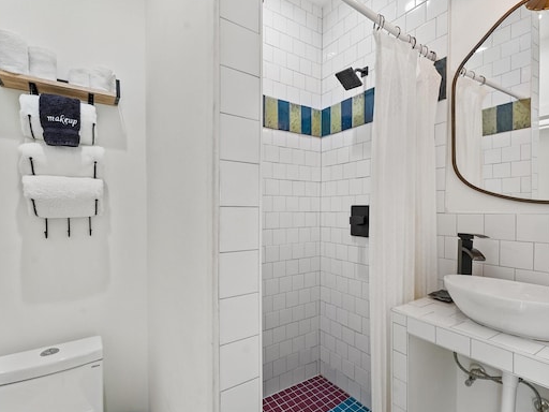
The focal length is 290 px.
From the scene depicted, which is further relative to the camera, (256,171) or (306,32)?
(306,32)

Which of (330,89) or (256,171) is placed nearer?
(256,171)

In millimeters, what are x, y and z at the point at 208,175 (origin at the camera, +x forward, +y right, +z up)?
(827, -188, 87)

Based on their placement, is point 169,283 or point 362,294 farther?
point 362,294

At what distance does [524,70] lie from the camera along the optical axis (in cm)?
126

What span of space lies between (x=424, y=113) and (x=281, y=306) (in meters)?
1.56

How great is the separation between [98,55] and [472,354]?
212 cm

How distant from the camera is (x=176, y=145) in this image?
3.67ft

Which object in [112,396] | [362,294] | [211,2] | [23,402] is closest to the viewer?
[211,2]

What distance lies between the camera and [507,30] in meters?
1.30

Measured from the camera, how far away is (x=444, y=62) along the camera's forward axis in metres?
1.53

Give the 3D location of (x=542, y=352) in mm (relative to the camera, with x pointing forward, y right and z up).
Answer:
(883, 832, -455)

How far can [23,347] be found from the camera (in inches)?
53.5

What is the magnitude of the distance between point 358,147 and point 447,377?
1.42m

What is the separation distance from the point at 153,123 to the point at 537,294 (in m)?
1.83

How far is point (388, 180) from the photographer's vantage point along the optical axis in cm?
139

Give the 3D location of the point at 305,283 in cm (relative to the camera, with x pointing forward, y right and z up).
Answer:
(225, 24, -61)

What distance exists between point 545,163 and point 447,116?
0.48m

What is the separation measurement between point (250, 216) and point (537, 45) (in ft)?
4.78

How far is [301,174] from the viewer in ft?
7.34

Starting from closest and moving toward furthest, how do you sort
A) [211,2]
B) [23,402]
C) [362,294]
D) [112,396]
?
[211,2], [23,402], [112,396], [362,294]

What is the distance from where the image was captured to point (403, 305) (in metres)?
1.34

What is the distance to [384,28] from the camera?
1.38m
